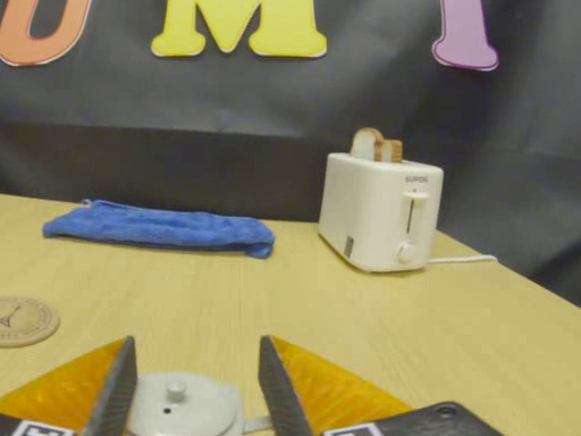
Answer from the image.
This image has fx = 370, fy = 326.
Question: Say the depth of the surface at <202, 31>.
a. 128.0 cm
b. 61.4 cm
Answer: b. 61.4 cm

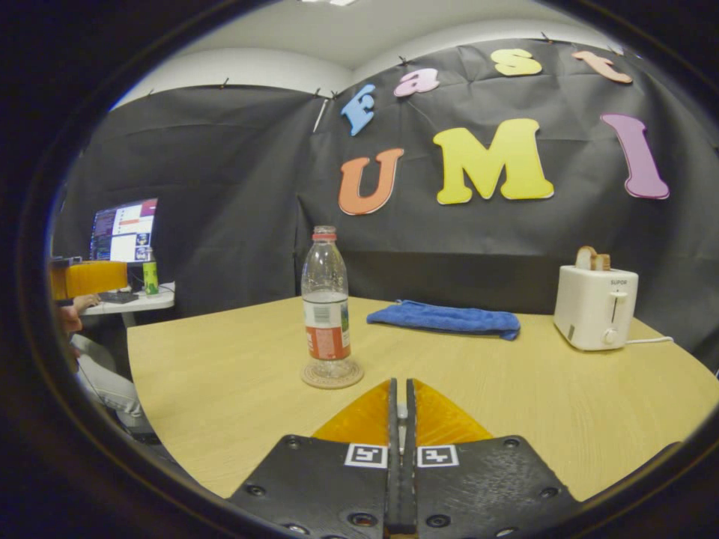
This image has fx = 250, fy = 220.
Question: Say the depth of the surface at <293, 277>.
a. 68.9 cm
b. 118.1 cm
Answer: b. 118.1 cm

